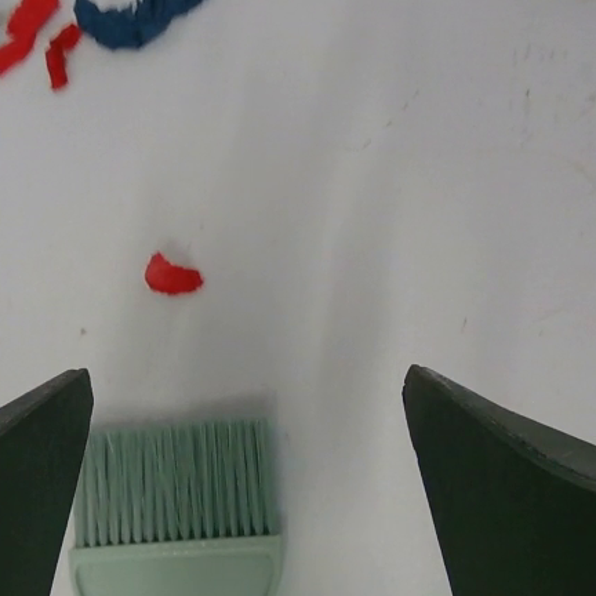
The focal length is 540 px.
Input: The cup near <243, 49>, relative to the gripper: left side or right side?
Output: I can't find the cup in this picture.
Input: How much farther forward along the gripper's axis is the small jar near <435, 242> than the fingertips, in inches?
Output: There isn't a small jar in this view.
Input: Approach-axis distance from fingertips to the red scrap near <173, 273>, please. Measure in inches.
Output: About 5.8 inches along the axis.
